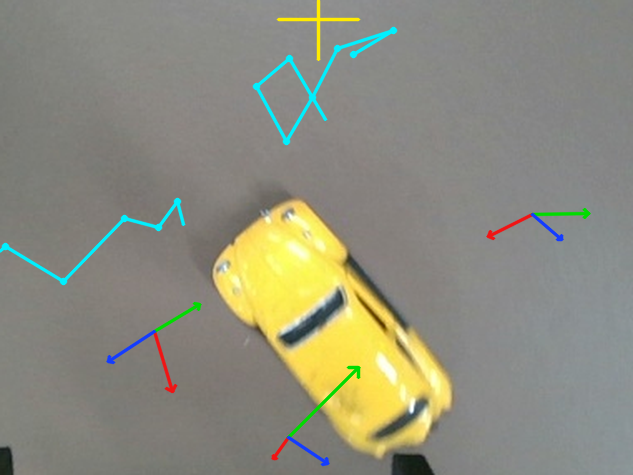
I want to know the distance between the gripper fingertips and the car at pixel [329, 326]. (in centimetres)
7.6 centimetres
